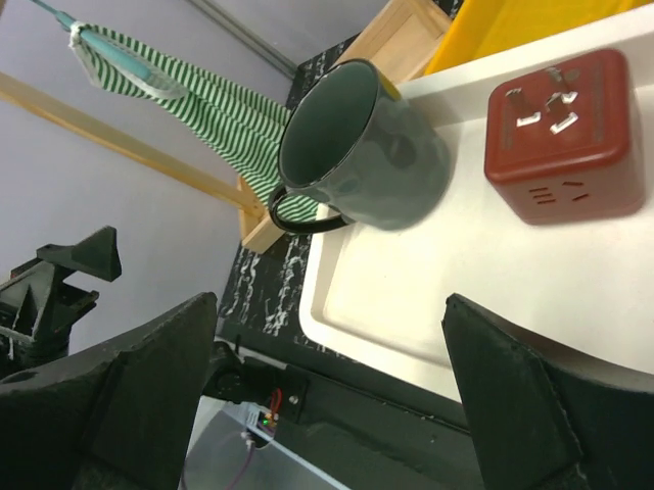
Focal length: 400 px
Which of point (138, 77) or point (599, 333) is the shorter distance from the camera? point (599, 333)
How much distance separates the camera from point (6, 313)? 0.398 m
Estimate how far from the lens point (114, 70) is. 0.536 m
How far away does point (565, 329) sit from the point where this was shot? 0.194 m
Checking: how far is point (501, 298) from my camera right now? 0.222 m
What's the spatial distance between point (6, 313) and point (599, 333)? 0.500 m
